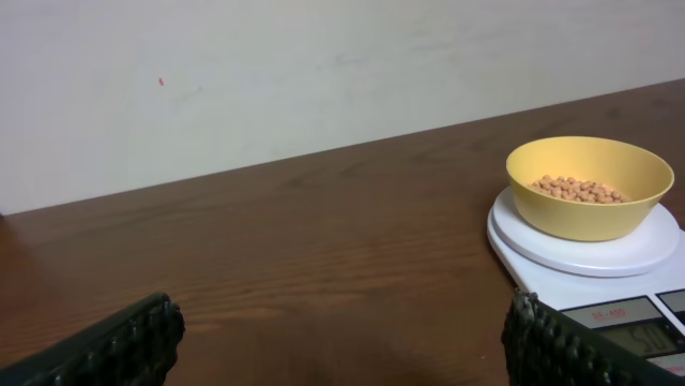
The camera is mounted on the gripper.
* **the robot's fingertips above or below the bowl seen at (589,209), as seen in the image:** below
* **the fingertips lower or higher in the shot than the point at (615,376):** higher
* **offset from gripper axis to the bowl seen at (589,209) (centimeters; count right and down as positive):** (+18.0, +4.9)
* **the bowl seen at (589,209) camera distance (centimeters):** 25.2
